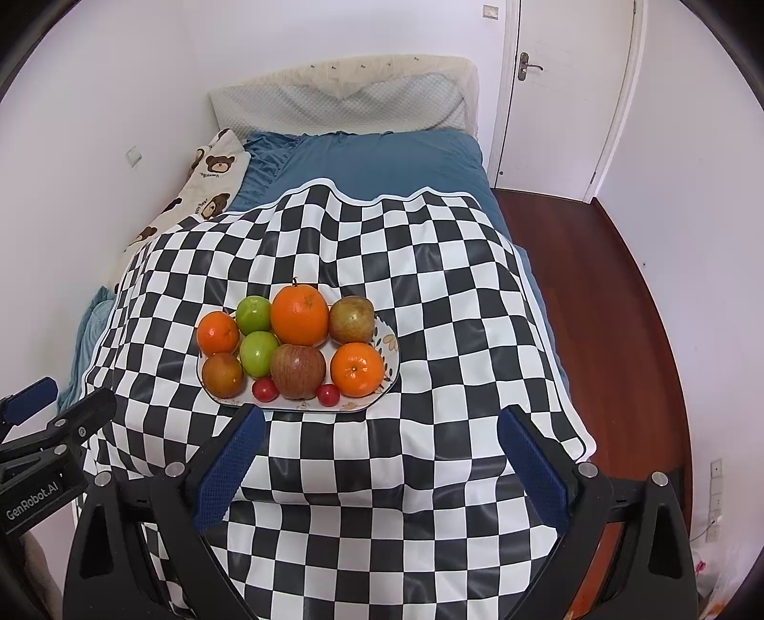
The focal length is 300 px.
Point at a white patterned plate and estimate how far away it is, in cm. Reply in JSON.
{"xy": [389, 362], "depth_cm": 35.9}
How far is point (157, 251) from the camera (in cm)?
39.0
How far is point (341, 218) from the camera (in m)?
0.464
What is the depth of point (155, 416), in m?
0.284
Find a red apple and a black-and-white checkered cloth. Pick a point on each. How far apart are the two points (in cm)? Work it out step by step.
Red apple: pixel (299, 371), depth ~ 30.6 cm
Black-and-white checkered cloth: pixel (454, 334), depth ~ 35.1 cm
Gap in the image plane ~ 18.1 cm
Depth gap = 35.1 - 30.6 = 4.5 cm
Total distance = sqrt(gap in the image plane**2 + depth gap**2) = sqrt(18.1**2 + 4.5**2) = 18.7 cm
